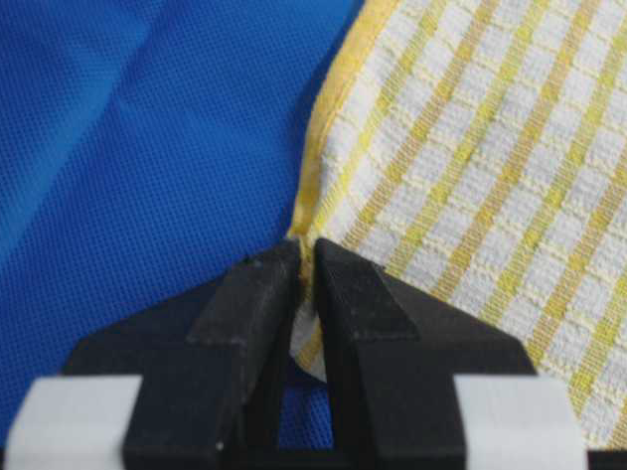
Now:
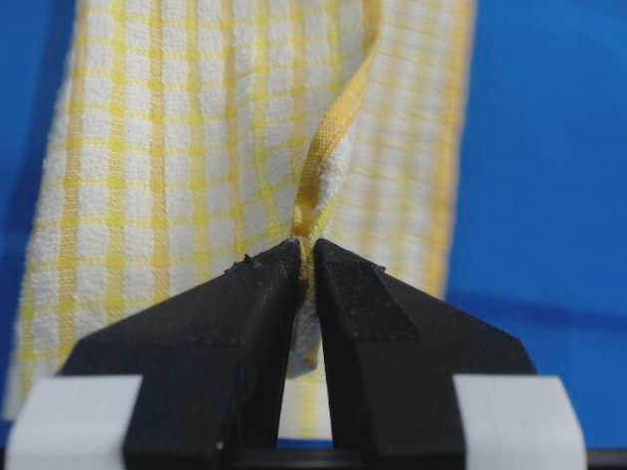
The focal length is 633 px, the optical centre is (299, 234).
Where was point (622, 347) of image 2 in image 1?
out of view
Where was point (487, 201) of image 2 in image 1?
out of view
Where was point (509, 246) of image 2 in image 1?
out of view
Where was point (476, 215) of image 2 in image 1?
out of view
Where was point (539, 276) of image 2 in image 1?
out of view
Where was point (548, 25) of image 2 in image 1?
out of view
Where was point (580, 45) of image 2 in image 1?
out of view
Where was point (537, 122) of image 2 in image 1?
out of view
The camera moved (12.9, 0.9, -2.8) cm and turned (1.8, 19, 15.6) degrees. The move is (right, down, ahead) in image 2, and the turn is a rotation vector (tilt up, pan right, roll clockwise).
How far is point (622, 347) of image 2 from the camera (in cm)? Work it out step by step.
Same point in image 1: out of view, so can't triangulate
Depth ≈ 24.0 cm
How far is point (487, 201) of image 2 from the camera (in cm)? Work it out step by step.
Same point in image 1: out of view, so can't triangulate
Depth ≈ 24.6 cm
